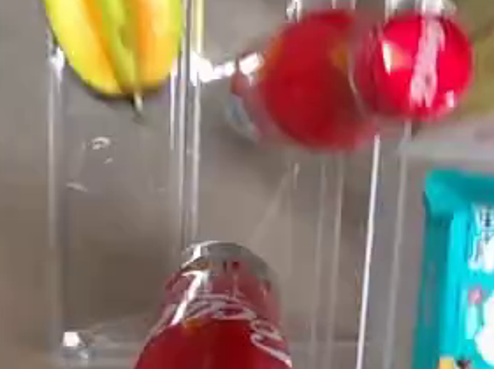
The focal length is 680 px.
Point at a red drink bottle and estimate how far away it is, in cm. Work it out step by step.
Pixel: (338, 76)
Edge pixels: (351, 11), (351, 146)
Span in pixels = 146 - 11 = 135 px
True span ≈ 4.3 cm
Depth = focal length × true span / span in pixels = 680 × 4.3 / 135 = 21.7 cm
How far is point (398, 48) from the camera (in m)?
0.170
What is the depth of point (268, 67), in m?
0.245
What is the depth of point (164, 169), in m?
0.423
